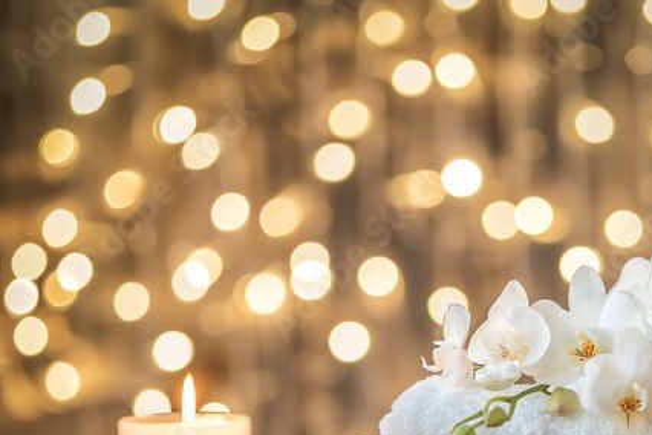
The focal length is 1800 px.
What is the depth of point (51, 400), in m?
1.387
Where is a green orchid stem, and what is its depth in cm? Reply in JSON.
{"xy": [504, 402], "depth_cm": 105.5}
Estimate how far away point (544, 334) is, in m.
1.050
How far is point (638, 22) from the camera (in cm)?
137.1
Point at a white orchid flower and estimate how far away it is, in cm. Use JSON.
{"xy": [583, 327], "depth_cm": 105.5}
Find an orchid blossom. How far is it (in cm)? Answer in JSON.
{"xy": [635, 383], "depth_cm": 100.3}
